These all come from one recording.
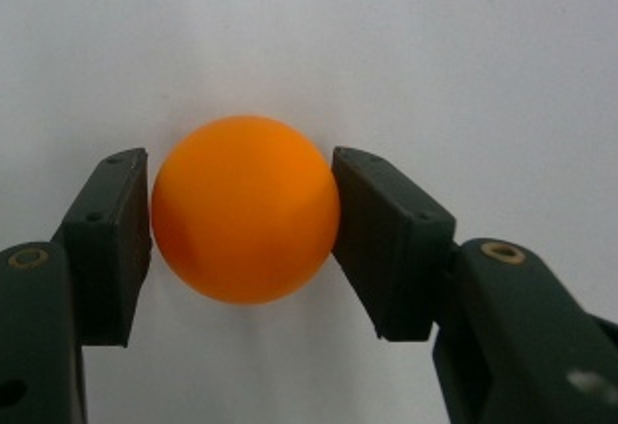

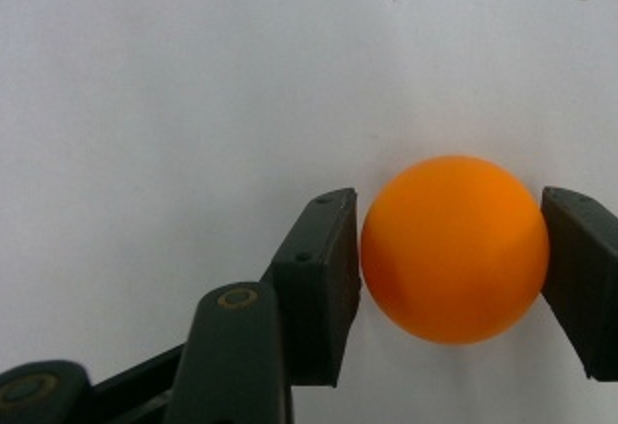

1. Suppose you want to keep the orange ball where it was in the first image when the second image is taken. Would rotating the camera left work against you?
yes
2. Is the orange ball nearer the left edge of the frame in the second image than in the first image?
no
